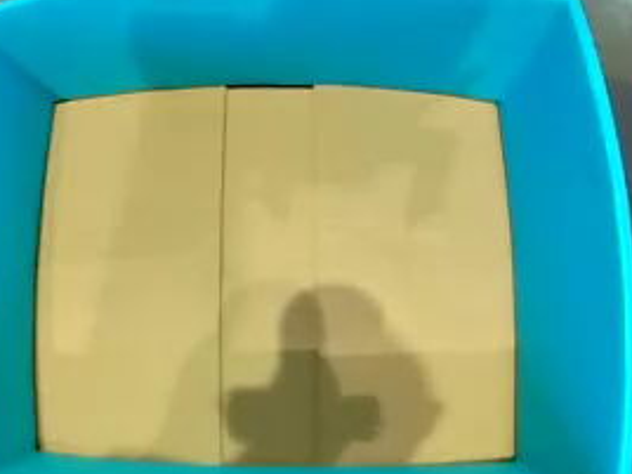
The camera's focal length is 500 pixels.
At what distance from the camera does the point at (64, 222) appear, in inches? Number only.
13.6

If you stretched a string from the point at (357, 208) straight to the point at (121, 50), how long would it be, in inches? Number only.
7.9

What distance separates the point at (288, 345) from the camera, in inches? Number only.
13.1

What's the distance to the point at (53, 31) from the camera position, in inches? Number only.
10.8

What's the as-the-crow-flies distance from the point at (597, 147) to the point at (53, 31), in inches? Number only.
12.9

